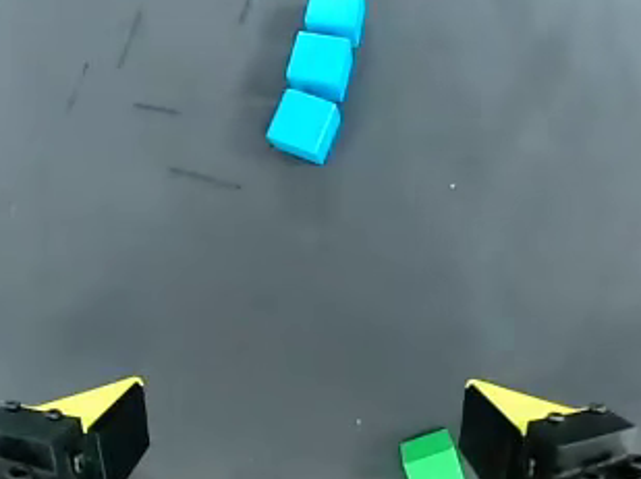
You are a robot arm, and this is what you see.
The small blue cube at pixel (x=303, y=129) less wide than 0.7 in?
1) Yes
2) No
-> 2
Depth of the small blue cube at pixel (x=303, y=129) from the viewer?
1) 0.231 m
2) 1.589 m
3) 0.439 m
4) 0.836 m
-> 1
